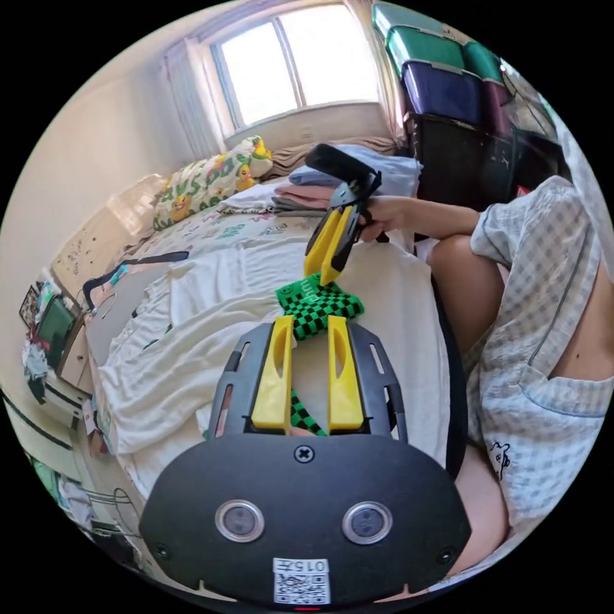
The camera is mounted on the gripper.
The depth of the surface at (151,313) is 39.1 centimetres.
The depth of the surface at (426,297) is 26.2 centimetres.
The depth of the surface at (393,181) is 42.8 centimetres.
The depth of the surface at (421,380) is 18.4 centimetres.
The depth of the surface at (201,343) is 27.0 centimetres.
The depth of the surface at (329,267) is 22.4 centimetres.
